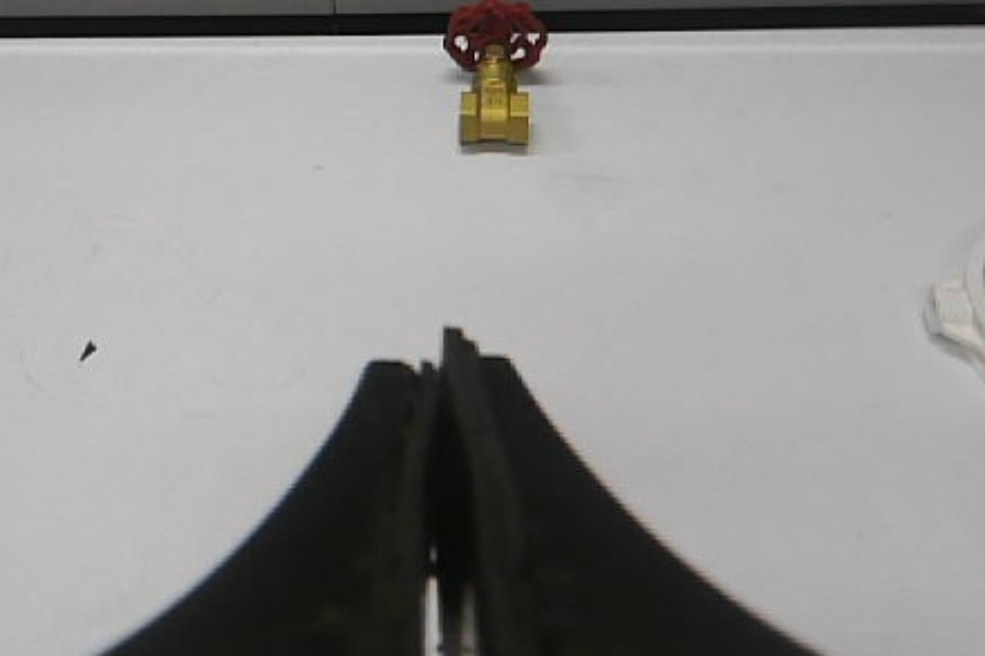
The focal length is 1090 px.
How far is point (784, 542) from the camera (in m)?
0.37
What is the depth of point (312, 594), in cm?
7.4
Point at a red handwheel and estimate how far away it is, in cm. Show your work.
Position in the image: (493, 27)
Edges: (446, 35), (544, 30)
Apparent size = √((544 - 446)² + (35 - 30)²) = 98 px
Physical size ≈ 5.1 cm
Depth = focal length × physical size / apparent size = 1090 × 5.1 / 98 = 56.7 cm
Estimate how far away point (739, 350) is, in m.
0.43
